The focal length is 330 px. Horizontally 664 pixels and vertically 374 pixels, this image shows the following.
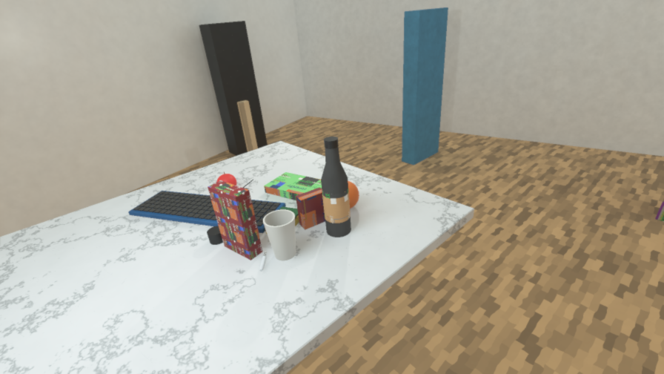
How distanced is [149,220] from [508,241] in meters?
1.832

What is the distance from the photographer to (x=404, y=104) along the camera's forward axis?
278.4cm

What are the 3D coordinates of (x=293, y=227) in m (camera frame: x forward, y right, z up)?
(0.693, -0.080, -0.084)

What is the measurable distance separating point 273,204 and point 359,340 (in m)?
0.838

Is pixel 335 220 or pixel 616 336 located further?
pixel 616 336

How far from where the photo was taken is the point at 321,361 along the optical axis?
4.415ft

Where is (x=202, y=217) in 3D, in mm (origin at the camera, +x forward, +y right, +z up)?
(872, -340, -81)

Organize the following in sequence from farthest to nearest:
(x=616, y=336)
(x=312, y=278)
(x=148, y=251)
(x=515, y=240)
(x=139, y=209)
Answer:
1. (x=515, y=240)
2. (x=616, y=336)
3. (x=139, y=209)
4. (x=148, y=251)
5. (x=312, y=278)

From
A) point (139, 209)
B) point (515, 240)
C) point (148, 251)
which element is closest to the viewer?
point (148, 251)

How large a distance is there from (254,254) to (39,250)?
568mm

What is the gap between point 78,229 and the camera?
0.903m

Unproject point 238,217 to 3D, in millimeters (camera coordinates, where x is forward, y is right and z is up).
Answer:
(677, -190, -63)

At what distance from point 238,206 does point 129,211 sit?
481mm

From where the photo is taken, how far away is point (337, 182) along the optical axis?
71.1 cm

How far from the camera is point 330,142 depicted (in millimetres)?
683

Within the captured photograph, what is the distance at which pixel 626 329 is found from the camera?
1361 millimetres

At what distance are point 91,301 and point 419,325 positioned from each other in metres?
1.236

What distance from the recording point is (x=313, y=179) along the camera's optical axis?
100.1cm

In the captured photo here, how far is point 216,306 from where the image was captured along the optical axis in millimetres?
614

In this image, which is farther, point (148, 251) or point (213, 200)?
point (148, 251)

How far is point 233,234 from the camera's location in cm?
72.2

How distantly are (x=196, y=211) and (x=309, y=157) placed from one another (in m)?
0.468

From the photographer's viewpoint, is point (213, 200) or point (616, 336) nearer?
point (213, 200)
